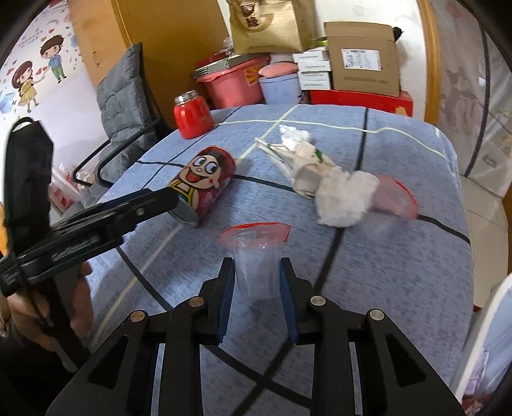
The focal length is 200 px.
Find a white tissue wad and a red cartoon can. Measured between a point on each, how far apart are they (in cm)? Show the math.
White tissue wad: pixel (344, 197), depth ≈ 13.6 cm
Red cartoon can: pixel (201, 181), depth ≈ 18.7 cm
Gap in the image plane ≈ 12.0 cm
Depth gap = 18.7 − 13.6 = 5.1 cm
Total distance = √(gap in the image plane² + depth gap²) = √(12.0² + 5.1²) = 13.0 cm
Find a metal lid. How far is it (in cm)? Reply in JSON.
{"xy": [189, 96], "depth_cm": 35.4}
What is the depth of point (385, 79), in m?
0.423
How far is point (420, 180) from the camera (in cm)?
15.7
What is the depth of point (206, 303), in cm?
7.8
